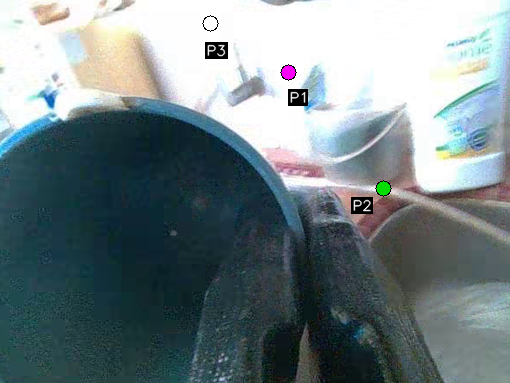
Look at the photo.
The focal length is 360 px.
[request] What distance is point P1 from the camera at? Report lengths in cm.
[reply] 52.3
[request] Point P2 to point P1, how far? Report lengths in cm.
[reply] 23.6
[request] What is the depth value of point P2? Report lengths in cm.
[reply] 39.1
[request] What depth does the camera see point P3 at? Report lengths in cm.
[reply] 58.2
